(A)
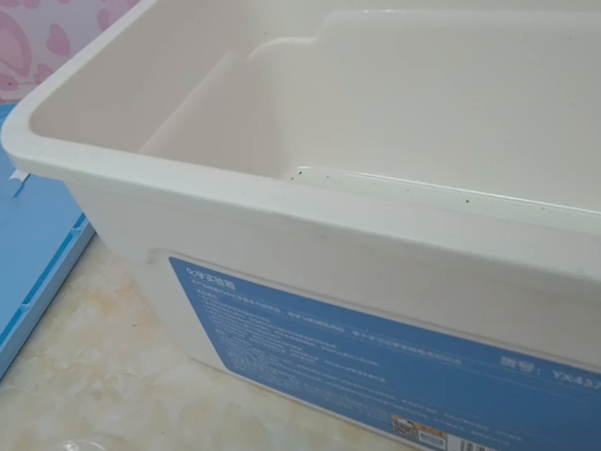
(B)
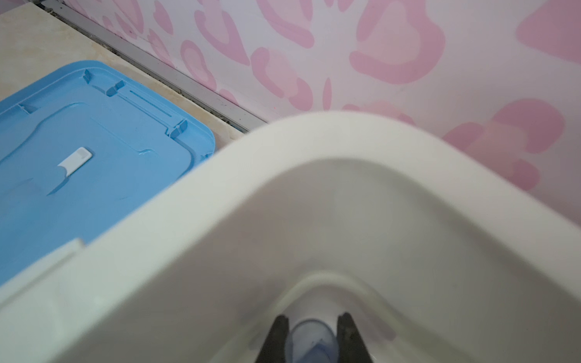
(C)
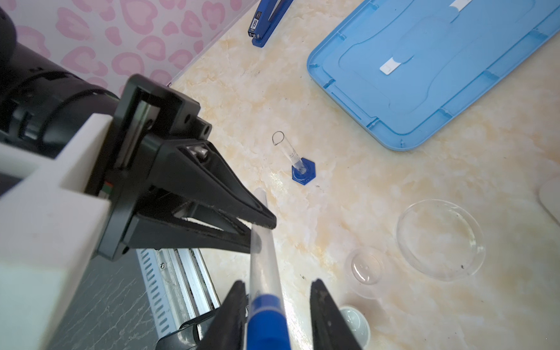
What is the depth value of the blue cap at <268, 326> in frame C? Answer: 0.076 m.
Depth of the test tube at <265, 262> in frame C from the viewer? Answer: 0.117 m.
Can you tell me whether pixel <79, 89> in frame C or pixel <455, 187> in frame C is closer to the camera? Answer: Pixel <79, 89> in frame C.
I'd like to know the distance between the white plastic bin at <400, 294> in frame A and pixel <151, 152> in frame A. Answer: 0.173 m.
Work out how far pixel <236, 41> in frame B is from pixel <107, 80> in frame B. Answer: 0.185 m.
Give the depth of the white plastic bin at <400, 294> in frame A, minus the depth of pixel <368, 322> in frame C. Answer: -0.104 m.
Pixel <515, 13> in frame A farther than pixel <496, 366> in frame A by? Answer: 0.126 m.
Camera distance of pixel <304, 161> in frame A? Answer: 0.433 m.
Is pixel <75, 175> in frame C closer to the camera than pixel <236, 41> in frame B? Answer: Yes.
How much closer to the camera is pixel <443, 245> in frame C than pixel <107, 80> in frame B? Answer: 0.058 m.
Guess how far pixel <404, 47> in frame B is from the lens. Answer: 0.159 m.
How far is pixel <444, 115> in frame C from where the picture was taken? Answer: 0.309 m.
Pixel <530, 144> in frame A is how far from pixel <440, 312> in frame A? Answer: 0.215 m.
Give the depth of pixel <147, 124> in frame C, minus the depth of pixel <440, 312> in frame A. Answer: -0.065 m.
